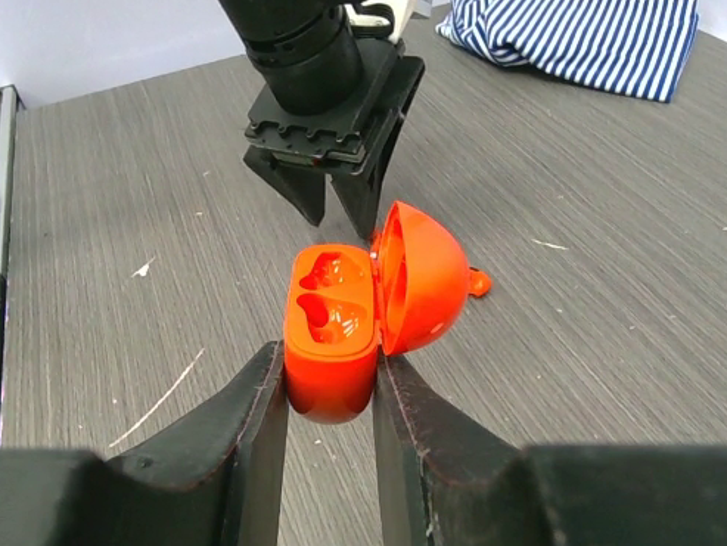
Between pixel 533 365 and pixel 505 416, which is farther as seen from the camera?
pixel 533 365

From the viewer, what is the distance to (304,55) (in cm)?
30.0

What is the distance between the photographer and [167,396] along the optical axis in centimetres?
33.9

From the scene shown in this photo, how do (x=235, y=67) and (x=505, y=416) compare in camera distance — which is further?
(x=235, y=67)

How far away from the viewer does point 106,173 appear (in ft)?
1.684

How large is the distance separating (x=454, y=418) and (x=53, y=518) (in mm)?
69

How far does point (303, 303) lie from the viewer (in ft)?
0.431

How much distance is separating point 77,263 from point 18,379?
0.349 ft

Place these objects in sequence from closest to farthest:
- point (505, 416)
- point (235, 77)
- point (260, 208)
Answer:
1. point (505, 416)
2. point (260, 208)
3. point (235, 77)

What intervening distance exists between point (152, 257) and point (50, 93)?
38.5 centimetres

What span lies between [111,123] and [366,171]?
1.196 feet

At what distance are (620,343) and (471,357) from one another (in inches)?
3.48

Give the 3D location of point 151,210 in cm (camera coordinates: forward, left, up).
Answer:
(47.0, 17.5, 5.2)

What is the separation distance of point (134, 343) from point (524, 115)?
0.385 m

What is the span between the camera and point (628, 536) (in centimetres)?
3.1

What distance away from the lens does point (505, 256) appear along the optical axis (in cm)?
40.5

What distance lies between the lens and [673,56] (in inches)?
22.41

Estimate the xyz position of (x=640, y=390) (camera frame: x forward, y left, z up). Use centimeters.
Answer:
(32.3, -15.3, -6.5)

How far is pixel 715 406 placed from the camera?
314mm

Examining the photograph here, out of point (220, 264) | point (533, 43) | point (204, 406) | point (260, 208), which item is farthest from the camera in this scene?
point (533, 43)

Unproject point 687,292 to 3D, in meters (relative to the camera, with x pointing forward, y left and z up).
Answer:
(0.371, -0.204, -0.013)

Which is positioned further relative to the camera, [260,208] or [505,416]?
[260,208]

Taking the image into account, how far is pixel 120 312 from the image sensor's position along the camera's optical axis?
0.391 metres
